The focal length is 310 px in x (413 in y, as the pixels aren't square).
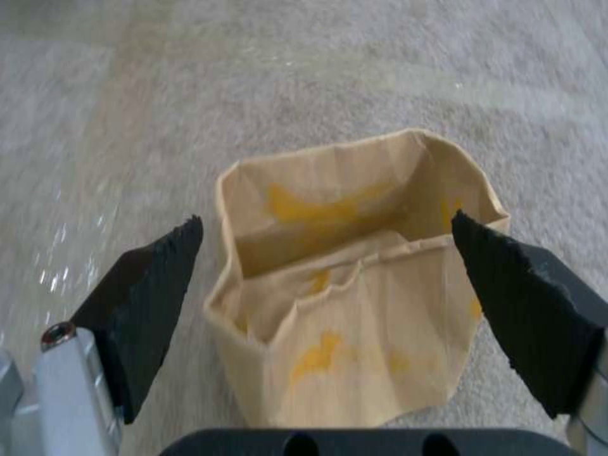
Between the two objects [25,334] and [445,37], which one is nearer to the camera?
[25,334]

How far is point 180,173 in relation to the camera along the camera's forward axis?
25.6 cm

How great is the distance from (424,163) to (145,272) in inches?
6.98

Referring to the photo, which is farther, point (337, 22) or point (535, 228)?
point (337, 22)

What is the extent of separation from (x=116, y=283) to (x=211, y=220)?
0.167m

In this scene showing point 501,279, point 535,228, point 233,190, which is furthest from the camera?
point 535,228

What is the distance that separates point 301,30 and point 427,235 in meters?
0.223

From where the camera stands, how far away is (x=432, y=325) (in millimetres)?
198

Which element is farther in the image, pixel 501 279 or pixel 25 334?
pixel 25 334

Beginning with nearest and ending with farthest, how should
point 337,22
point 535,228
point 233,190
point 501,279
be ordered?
point 501,279 < point 233,190 < point 535,228 < point 337,22

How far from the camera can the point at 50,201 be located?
23.0 cm

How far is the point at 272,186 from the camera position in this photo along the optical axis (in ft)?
0.576

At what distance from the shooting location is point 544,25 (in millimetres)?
428

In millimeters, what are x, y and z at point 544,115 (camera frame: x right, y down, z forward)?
(261, -93, 336)

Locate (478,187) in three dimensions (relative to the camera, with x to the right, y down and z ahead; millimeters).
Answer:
(104, -18, 184)

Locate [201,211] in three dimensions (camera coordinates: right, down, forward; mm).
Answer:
(-82, -10, 244)

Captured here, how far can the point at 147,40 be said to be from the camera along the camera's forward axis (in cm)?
30.9

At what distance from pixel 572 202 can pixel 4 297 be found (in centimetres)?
45.1

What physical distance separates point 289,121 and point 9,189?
0.720ft

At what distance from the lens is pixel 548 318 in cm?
8.0

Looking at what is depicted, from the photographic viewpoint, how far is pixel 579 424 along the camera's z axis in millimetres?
74

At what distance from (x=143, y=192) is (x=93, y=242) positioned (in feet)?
0.144

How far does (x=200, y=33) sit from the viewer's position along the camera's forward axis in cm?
31.9
